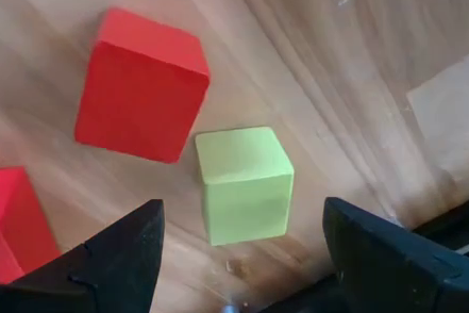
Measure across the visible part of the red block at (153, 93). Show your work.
True size ~ 2.8 cm
Opposite edges: (89, 72), (199, 108)
Size in the image = sqrt((199 - 89)**2 + (108 - 72)**2) = 116 px
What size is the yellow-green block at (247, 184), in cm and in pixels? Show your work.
True size ~ 4.0 cm
Opposite edges: (241, 129), (253, 239)
Size in the image = sqrt((253 - 241)**2 + (239 - 129)**2) = 111 px
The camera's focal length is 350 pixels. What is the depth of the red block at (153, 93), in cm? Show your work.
Distance from the camera = focal length * true size / size in the image = 350 * 2.8 / 116 = 8.4 cm
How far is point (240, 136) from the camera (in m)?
0.128
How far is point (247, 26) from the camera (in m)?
0.110
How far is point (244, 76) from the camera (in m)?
0.120
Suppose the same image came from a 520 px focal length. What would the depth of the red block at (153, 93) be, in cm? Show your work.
Distance from the camera = focal length * true size / size in the image = 520 * 2.8 / 116 = 12.6 cm
